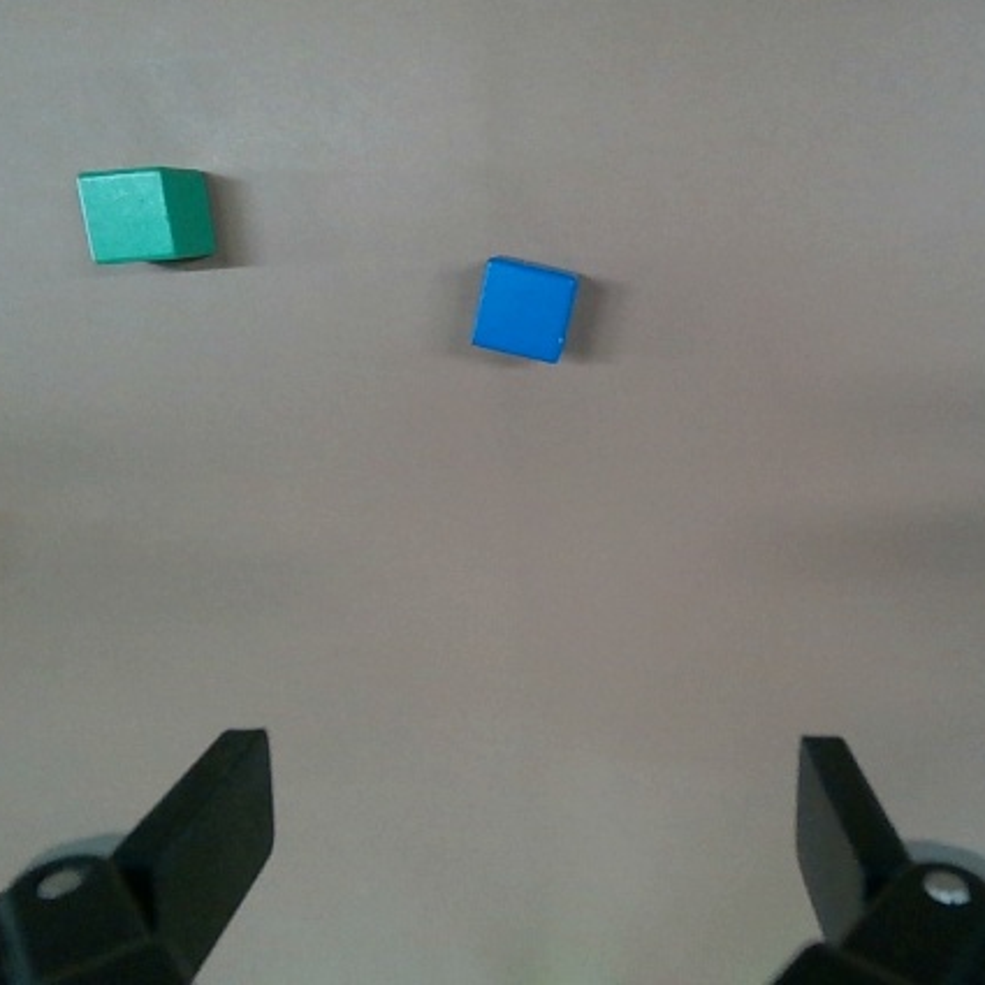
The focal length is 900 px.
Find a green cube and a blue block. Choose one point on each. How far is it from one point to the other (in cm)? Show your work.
Green cube: pixel (147, 214), depth ≈ 49.5 cm
Blue block: pixel (529, 300), depth ≈ 49.5 cm
Offset across the image ≈ 21.8 cm
Depth offset = 49.5 - 49.5 = 0.0 cm
Total distance = √(offset across the image² + depth offset²) = √(21.8² + 0.0²) = 21.8 cm
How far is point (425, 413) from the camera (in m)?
0.56
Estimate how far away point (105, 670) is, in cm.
61.8
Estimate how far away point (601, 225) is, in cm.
53.2
